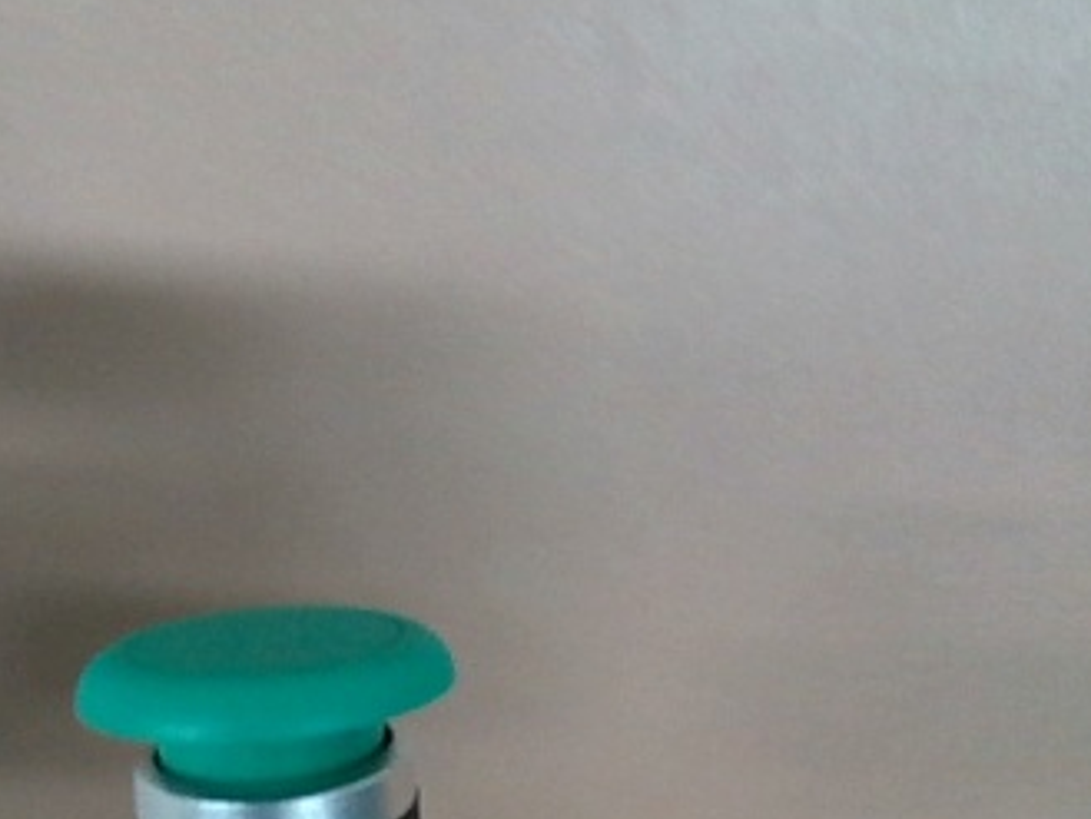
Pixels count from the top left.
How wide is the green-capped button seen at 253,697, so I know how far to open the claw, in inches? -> about 1.4 inches
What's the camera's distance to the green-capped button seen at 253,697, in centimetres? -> about 12.5 centimetres
